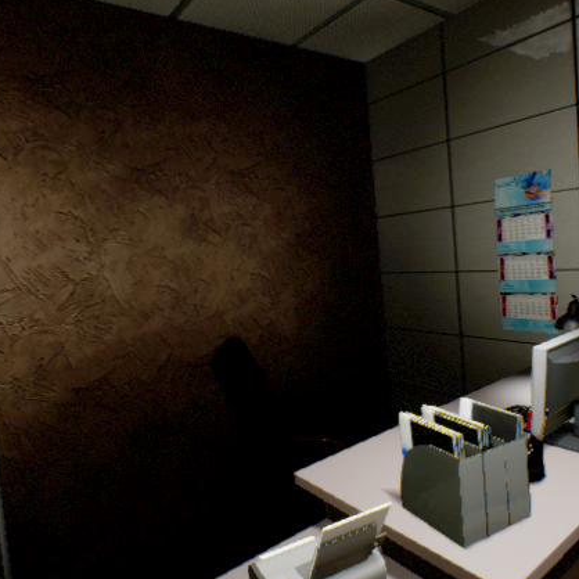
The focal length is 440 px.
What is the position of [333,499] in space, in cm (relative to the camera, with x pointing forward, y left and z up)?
(160, -15, -74)

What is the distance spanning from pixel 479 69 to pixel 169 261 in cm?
248

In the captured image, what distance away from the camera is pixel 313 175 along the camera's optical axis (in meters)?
3.51

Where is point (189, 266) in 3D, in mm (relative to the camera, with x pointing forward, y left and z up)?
(2838, 665, 152)

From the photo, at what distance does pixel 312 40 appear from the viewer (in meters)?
3.31

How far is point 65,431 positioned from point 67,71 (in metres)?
2.01

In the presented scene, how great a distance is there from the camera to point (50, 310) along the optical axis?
2316mm

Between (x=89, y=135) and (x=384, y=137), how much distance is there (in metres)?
2.41

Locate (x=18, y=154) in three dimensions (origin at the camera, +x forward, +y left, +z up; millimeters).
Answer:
(2202, 1437, 717)

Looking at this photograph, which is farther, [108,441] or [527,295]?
[527,295]

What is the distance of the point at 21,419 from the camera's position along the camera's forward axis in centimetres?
224

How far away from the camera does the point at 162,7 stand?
8.54ft

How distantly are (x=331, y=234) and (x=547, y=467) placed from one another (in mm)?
2291

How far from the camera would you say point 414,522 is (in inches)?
56.0

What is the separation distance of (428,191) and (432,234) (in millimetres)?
336

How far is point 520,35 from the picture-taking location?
2927 millimetres

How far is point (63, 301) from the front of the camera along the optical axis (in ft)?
7.73

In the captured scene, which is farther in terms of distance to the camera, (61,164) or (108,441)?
(108,441)

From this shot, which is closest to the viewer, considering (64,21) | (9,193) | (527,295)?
(9,193)

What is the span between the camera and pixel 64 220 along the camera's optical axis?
7.71ft

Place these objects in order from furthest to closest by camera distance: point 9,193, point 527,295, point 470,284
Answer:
point 470,284, point 527,295, point 9,193

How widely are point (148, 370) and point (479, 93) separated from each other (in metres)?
2.89

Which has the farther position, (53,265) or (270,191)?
(270,191)
